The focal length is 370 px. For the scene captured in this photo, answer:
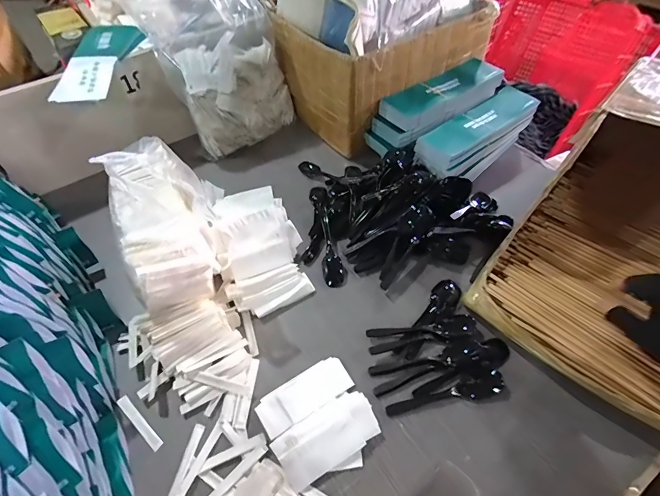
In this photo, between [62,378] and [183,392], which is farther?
[183,392]

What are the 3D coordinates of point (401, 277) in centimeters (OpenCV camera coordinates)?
(11.8, 4.8, 60.5)

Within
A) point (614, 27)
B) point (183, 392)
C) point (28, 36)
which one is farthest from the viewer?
point (614, 27)

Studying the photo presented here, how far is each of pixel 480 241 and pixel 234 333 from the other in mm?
426

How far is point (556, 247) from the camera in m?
0.577

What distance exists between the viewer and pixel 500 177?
712mm

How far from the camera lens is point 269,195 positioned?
727 millimetres

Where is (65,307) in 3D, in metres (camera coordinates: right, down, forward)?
(-0.361, 0.081, 0.502)

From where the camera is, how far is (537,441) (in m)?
0.448

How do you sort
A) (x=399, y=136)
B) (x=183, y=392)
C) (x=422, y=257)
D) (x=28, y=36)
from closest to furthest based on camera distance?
(x=183, y=392) < (x=422, y=257) < (x=399, y=136) < (x=28, y=36)

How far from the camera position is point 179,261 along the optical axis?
493mm

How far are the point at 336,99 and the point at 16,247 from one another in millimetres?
560

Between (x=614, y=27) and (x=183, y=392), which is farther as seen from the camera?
(x=614, y=27)

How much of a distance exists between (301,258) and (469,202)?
32.5 cm

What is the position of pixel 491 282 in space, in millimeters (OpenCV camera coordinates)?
(238, 50, 538)

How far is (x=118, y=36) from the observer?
2.379 ft

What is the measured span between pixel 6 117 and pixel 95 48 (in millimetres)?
202

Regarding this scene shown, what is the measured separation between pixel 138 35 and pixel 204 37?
12.4 cm

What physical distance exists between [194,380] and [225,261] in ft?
0.600

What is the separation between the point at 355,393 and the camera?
47.9 centimetres

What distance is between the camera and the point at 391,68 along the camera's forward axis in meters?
0.697

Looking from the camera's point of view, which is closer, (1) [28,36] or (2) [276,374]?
(2) [276,374]

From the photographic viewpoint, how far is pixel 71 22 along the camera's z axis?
83.9 centimetres
